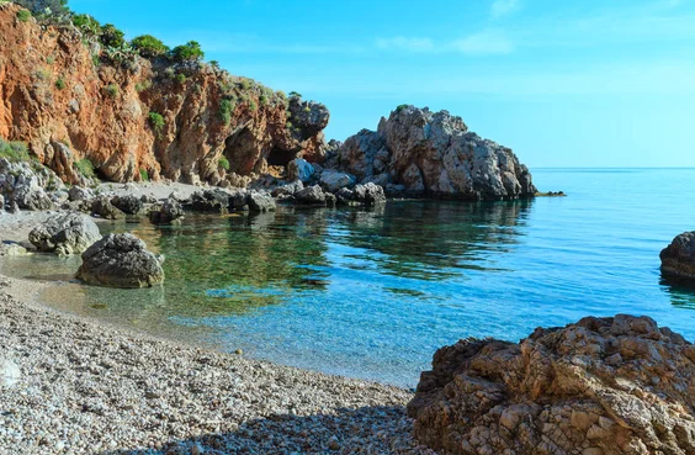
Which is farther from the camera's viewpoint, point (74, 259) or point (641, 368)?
point (74, 259)

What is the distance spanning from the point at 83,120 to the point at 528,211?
129ft

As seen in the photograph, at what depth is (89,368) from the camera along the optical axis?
8.51 m

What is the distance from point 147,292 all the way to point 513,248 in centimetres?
1924

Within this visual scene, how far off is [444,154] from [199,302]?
5535 cm

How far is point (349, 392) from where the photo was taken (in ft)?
29.5

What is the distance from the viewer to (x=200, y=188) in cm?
5720

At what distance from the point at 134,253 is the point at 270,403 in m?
11.4

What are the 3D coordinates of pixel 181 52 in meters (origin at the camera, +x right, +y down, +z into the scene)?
(-16.46, -17.39, 56.96)

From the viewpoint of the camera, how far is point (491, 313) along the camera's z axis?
52.3ft

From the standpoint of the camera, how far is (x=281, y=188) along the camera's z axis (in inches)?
2407

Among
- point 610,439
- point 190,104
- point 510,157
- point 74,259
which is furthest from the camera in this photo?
point 510,157

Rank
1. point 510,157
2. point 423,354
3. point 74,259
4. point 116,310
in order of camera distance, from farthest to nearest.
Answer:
point 510,157
point 74,259
point 116,310
point 423,354

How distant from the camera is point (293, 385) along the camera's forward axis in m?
9.07

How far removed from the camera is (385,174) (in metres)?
71.6

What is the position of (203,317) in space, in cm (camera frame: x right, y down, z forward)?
(-360, 225, 1441)

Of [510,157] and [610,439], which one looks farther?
[510,157]

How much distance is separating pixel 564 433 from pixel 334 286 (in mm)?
13978

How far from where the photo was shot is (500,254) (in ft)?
89.0

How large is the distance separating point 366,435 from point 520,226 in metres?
36.0

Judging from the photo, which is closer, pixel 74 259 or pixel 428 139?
pixel 74 259

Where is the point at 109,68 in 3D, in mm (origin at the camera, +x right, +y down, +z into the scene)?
(-20553, -13707, 49470)

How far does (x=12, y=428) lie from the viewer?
19.1 feet
